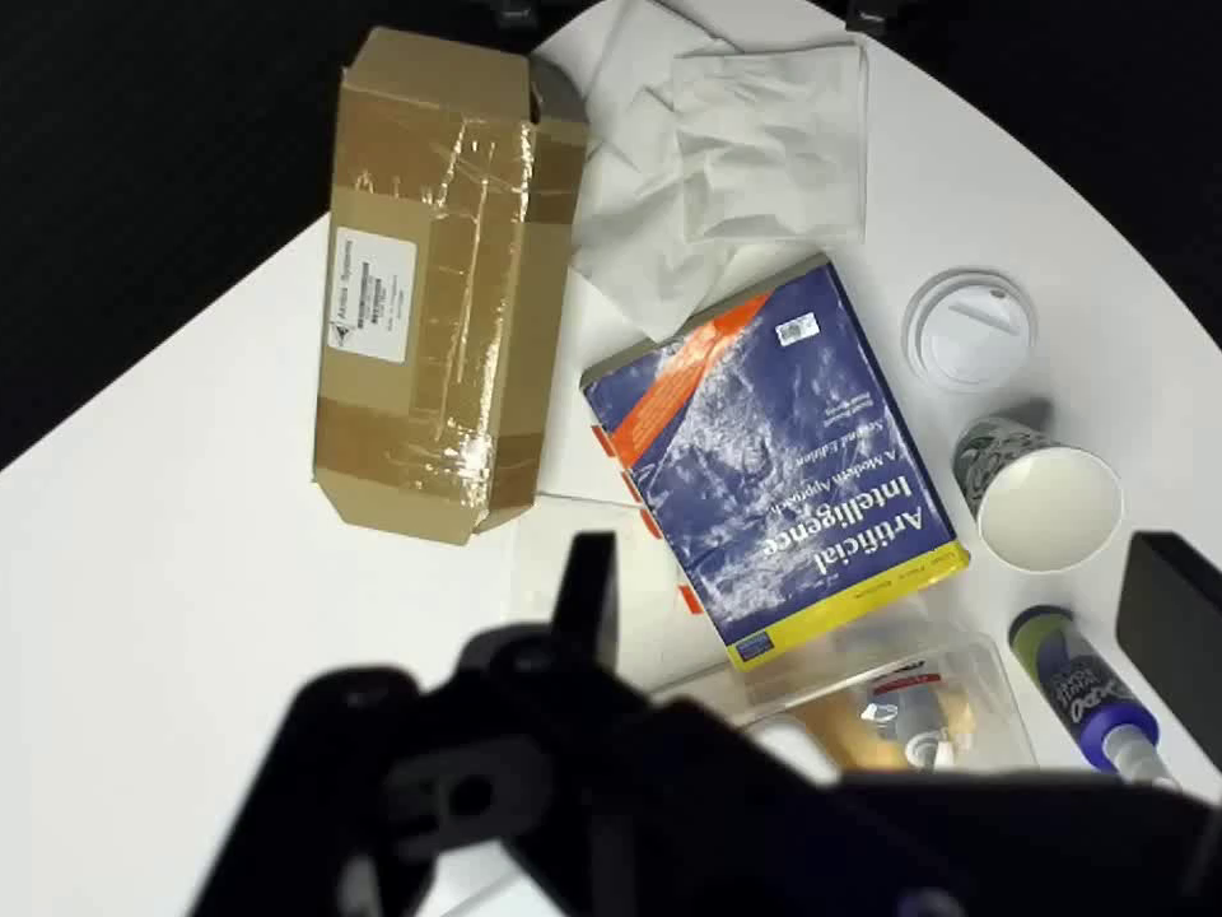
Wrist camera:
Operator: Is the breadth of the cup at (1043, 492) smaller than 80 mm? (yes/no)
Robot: no
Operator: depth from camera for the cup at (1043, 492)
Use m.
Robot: The depth is 0.610 m.
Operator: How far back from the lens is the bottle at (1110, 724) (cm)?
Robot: It's roughly 58.1 cm from the lens.
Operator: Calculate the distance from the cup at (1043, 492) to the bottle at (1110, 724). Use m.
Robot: It's about 0.149 m.
